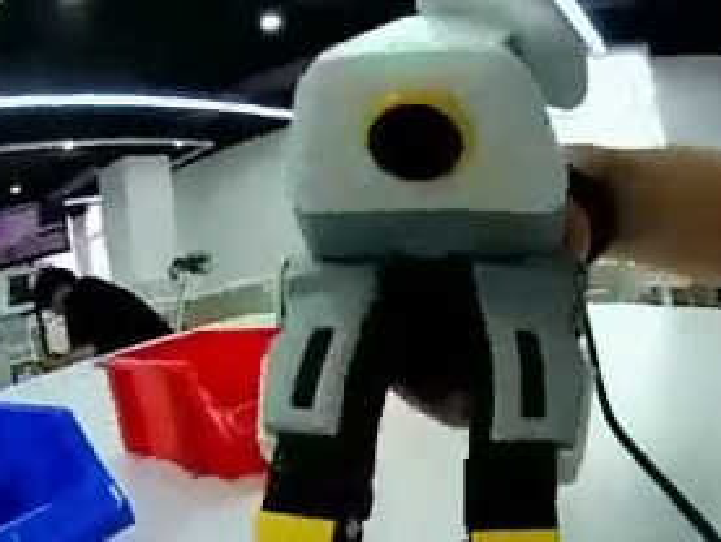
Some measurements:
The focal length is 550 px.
How much more distant than point (386, 14) is point (141, 123)?
1: 0.66 meters 2: 1.11 meters 3: 0.39 meters 4: 1.87 meters

2

How far from the camera would you say point (326, 32) is?
1: 4.10 meters 2: 8.38 meters 3: 11.98 meters 4: 5.87 meters

1

Point (256, 110) vs point (123, 454): is the first one nearer the camera?
1: No 2: Yes

1

